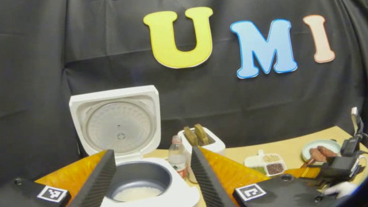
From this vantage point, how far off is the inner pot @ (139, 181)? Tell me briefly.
Measured from the camera, the inner pot @ (139, 181) is 53.6 cm away.
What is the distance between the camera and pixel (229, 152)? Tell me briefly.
The z-distance from the camera to pixel (229, 152) is 79.8 cm.
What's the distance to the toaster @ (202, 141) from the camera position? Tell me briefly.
In camera coordinates, the toaster @ (202, 141) has a depth of 64.9 cm.
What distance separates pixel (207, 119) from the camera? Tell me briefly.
Pixel (207, 119) appears at a camera distance of 89.2 cm.
